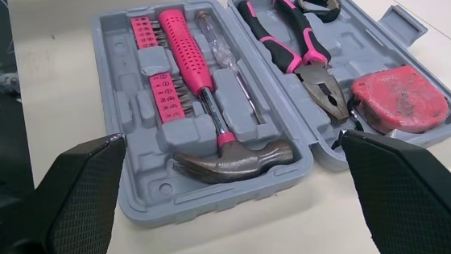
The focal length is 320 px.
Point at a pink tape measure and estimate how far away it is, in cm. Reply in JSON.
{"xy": [399, 99], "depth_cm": 22.8}
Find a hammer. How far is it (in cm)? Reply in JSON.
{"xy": [233, 162], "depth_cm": 19.7}
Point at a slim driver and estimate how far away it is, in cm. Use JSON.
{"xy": [221, 58], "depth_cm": 26.1}
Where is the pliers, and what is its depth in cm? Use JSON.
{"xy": [320, 82], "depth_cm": 24.5}
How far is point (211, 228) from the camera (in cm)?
18.8
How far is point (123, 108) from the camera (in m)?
0.222
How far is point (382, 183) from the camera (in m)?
0.078
